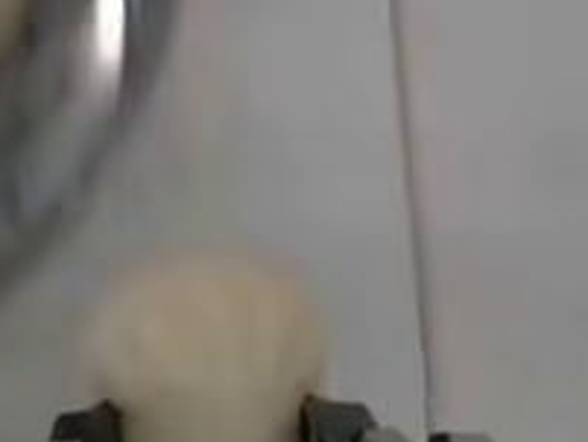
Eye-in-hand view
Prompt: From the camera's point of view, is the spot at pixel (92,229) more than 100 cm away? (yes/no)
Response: no

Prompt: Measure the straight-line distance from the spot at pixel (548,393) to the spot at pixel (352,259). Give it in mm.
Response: about 139 mm

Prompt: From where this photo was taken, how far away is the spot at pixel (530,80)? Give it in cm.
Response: about 63.6 cm

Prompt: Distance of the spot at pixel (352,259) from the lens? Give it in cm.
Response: about 57.6 cm

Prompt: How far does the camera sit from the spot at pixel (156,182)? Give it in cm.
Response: about 53.7 cm

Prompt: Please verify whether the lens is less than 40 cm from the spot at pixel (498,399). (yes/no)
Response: no

